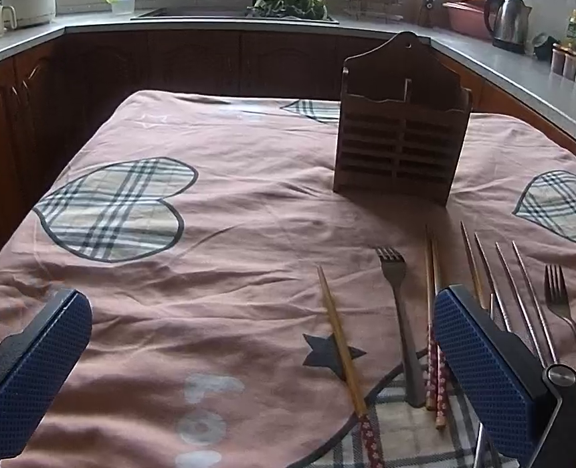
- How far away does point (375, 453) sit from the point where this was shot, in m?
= 0.218
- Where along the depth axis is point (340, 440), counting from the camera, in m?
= 0.233
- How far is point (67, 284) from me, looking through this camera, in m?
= 0.310
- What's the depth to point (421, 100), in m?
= 0.456
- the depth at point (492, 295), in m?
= 0.340
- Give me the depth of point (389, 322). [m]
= 0.314
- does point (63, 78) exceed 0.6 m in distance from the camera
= Yes.
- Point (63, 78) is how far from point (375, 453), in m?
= 1.658
